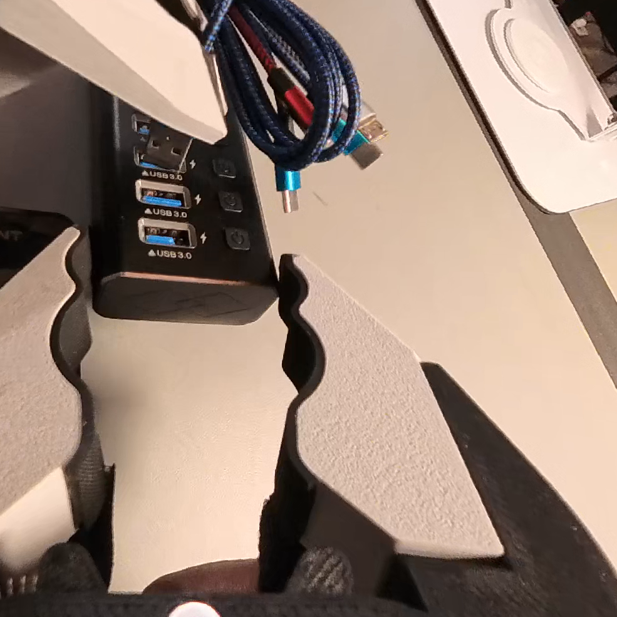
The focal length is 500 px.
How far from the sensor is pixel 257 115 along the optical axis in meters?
0.143

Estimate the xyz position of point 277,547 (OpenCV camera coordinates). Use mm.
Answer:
(-13, 82, 178)

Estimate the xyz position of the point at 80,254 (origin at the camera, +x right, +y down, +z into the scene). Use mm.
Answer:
(-58, -14, 116)

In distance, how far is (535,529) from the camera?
7.5cm

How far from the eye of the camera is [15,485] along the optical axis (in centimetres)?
6.2

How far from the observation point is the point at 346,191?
0.847ft

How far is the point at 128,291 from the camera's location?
12.3 centimetres

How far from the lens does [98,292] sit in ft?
0.398

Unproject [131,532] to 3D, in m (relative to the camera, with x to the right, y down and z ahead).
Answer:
(-0.057, 0.070, 0.152)

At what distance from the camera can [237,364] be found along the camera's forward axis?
0.631 feet

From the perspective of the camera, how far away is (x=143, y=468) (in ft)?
0.523

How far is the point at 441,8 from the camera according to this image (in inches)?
14.23

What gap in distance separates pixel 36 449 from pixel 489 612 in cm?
6.1
